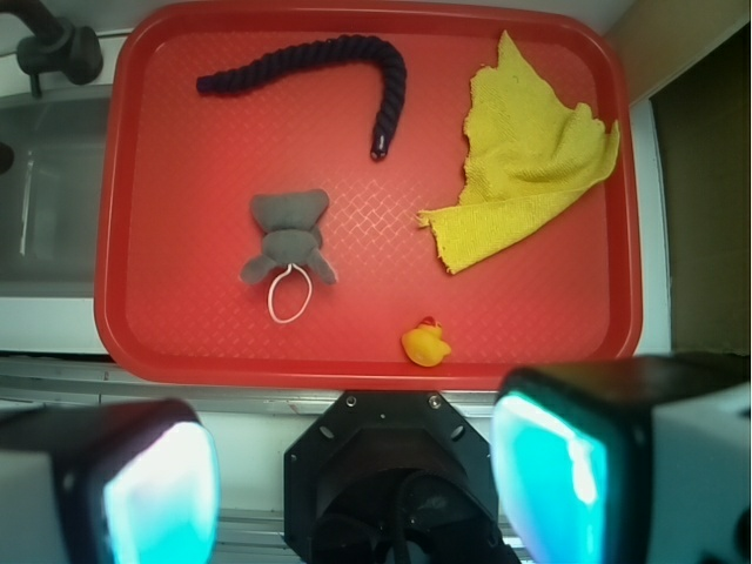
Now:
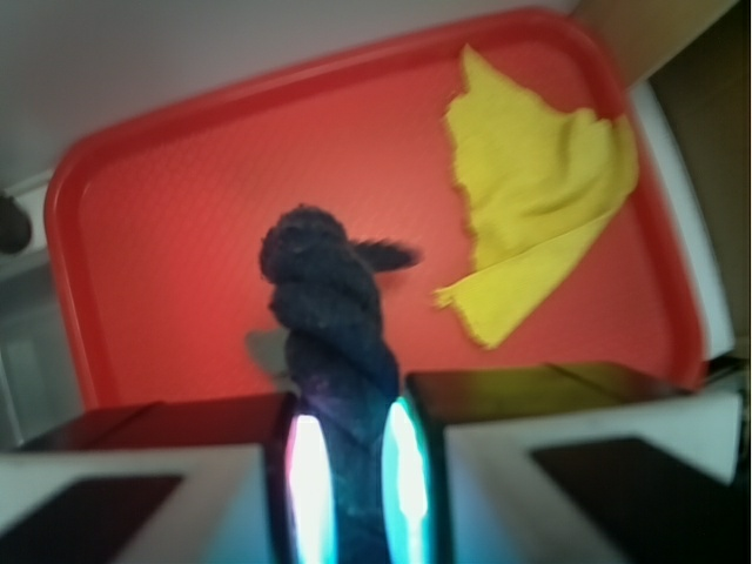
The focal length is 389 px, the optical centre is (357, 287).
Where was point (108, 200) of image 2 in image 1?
[175, 62]
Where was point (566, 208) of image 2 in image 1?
[548, 182]
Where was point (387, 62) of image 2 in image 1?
[436, 24]
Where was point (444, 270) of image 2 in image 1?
[431, 200]
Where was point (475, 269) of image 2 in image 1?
[456, 204]
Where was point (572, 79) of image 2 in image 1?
[585, 85]
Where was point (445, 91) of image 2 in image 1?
[477, 61]
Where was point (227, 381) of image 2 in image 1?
[222, 233]
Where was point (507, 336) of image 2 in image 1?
[466, 267]
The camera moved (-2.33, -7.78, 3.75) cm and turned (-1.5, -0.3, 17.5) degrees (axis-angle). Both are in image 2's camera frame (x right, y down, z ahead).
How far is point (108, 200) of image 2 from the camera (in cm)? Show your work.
In image 1: (175, 62)
Lens distortion: too large to triangulate
Depth ≈ 26.0 cm
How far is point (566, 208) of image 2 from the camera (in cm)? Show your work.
In image 1: (548, 182)
Lens distortion: small
With the camera's turn undone = (548, 182) rotated by (1.5, 0.3, -17.5) degrees = (510, 117)
Shift in y = 117 − 208 = -91 px
Pixels from centre = 117 − 287 = -170 px
Depth = (focal length × move down − pixels from centre × move ahead) ÷ shift = (389 × (-7.78) − (-170) × 3.75) ÷ (-91) = (-3026.42 − (-637.5)) ÷ (-91) = -2388.92 ÷ (-91) = 26.3 cm
